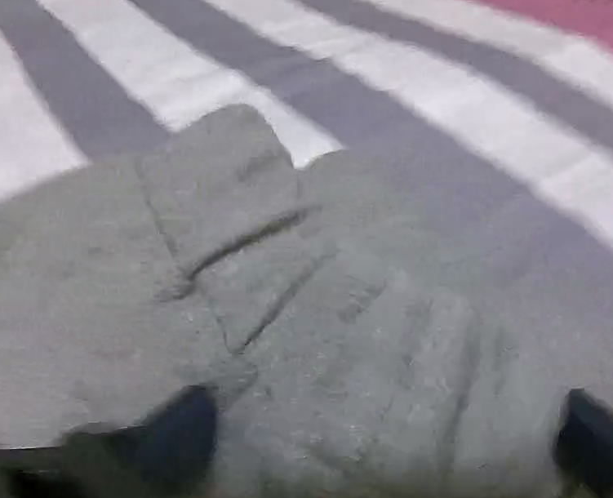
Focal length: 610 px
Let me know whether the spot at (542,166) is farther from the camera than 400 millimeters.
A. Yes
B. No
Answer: B
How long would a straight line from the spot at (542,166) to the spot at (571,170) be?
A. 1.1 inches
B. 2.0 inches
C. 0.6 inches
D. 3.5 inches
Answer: C
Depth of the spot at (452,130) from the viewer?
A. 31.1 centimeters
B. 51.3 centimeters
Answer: A
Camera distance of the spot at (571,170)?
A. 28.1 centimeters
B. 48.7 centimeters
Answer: A
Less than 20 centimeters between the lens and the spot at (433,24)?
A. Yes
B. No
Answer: B
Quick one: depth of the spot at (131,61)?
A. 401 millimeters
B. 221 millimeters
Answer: A
